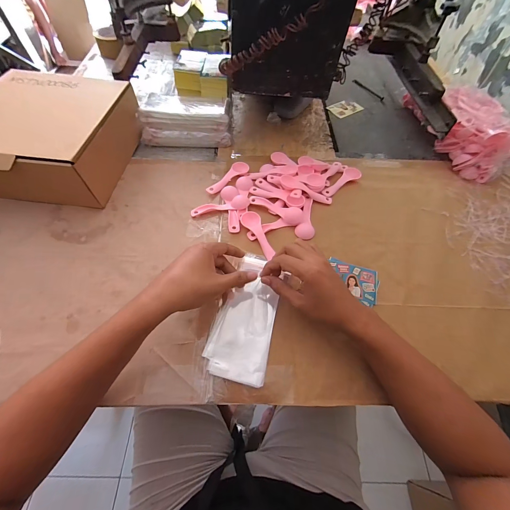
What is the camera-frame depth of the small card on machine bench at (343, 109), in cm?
69.6
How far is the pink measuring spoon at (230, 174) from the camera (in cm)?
52.1
